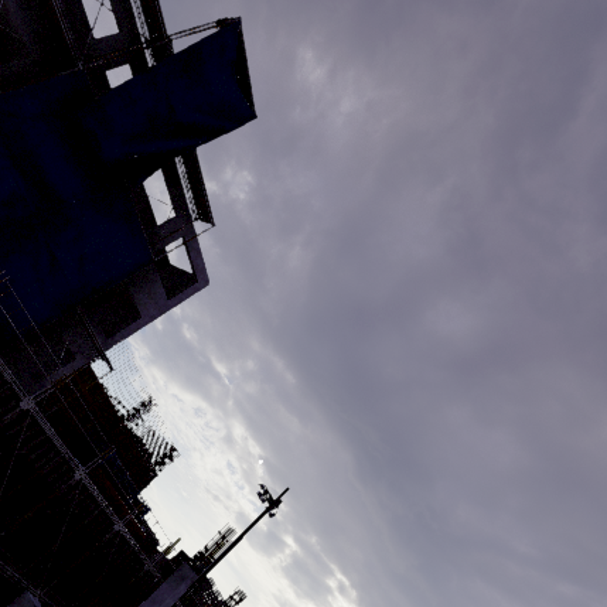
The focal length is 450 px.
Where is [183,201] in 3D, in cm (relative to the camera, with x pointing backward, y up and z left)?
(-2374, 516, 637)

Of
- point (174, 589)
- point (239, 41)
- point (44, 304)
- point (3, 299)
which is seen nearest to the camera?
point (174, 589)

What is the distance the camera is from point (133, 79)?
17976 mm

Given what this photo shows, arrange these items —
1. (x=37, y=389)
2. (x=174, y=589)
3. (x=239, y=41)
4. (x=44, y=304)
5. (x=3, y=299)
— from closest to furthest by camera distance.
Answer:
(x=174, y=589) → (x=3, y=299) → (x=44, y=304) → (x=37, y=389) → (x=239, y=41)

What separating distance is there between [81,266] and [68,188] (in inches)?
124

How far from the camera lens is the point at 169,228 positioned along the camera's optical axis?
77.1 feet

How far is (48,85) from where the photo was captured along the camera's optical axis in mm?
15969

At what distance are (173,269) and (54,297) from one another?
1076cm

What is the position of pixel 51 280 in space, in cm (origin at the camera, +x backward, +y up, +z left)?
(-1775, 88, 1034)

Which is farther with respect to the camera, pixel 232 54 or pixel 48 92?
pixel 232 54

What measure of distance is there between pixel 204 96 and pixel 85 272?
9266 mm

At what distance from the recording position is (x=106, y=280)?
1967 cm

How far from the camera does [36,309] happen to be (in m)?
17.5

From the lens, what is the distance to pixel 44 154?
645 inches

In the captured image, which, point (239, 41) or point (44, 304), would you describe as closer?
point (44, 304)

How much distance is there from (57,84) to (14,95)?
155 cm

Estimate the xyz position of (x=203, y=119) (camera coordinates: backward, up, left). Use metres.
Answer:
(-20.84, 8.02, 4.60)

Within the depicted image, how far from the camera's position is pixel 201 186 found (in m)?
22.8

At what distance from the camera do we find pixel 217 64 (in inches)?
816

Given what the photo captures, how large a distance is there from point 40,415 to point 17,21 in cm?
1381

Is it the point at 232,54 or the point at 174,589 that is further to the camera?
the point at 232,54

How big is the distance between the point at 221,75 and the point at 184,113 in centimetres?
254

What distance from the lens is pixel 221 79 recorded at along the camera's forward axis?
21.1 meters
